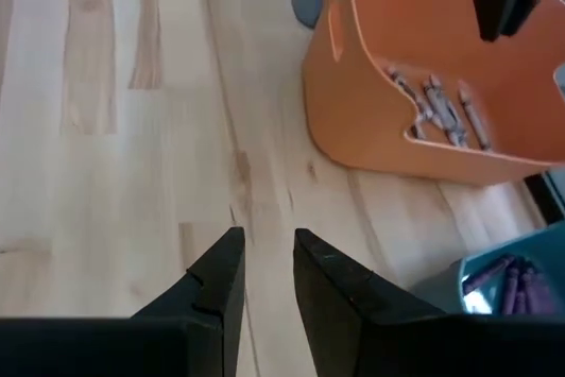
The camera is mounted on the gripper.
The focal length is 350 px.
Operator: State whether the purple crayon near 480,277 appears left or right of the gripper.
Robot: Right
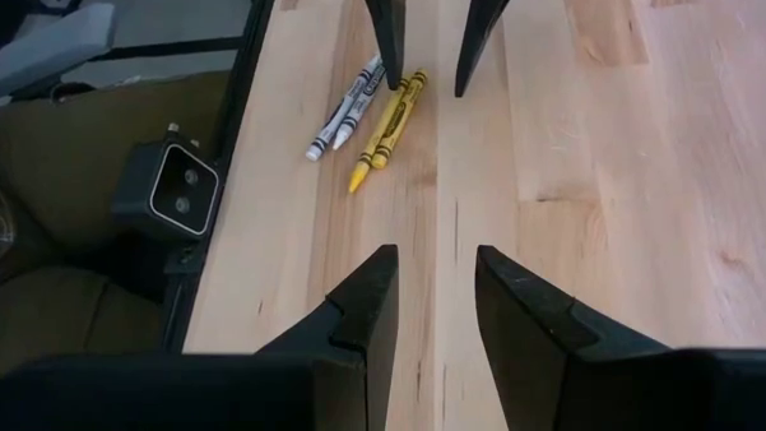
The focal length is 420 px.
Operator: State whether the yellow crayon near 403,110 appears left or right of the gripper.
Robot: Left
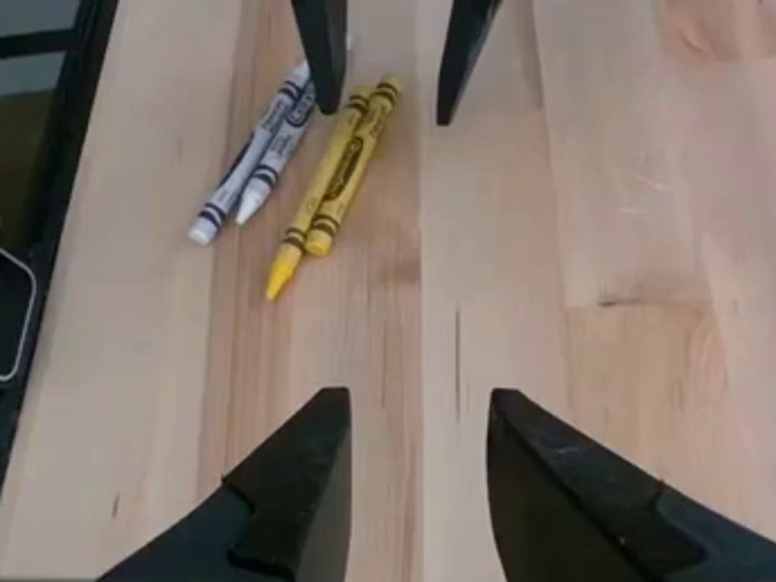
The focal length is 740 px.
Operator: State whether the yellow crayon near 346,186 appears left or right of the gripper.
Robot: Left
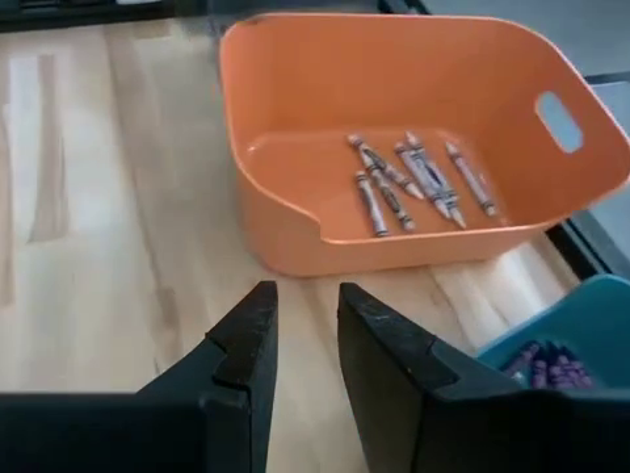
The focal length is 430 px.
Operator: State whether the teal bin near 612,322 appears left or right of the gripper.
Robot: Right
